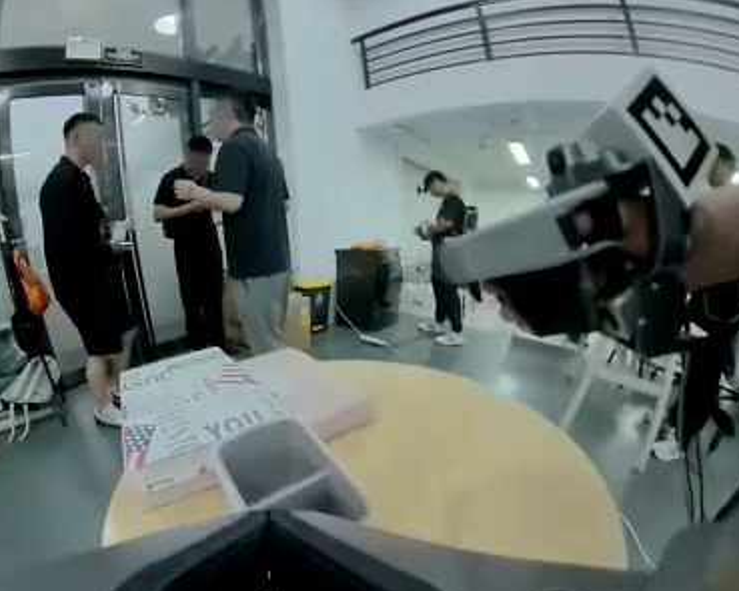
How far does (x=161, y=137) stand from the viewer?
2.092m

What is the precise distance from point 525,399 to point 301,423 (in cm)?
212.8

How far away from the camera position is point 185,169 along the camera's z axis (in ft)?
6.048

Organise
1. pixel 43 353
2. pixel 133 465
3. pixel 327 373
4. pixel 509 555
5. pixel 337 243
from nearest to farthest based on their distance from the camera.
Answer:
pixel 133 465 < pixel 509 555 < pixel 327 373 < pixel 43 353 < pixel 337 243

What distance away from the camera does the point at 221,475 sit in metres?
0.181

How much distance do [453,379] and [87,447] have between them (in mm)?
1782

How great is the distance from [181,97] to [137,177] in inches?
34.83

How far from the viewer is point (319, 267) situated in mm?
3401

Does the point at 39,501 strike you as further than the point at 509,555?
Yes

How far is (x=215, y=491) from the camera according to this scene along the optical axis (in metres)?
0.238

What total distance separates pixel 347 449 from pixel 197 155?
2.181m

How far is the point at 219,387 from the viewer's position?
316 millimetres

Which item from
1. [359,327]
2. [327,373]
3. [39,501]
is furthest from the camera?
[359,327]

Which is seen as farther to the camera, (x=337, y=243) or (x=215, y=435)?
(x=337, y=243)

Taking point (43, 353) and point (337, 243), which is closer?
point (43, 353)

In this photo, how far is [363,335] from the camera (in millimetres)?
2946

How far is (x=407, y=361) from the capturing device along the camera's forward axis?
244.4cm

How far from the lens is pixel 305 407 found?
0.346m

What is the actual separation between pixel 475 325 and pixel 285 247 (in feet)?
8.817

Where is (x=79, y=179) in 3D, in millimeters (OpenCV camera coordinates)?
(-1229, -631, 958)

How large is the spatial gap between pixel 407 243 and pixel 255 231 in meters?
4.173

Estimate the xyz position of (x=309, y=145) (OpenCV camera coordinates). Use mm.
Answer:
(-551, -1612, 3147)

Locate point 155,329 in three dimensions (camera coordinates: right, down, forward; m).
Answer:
(-1.815, 0.224, 2.143)
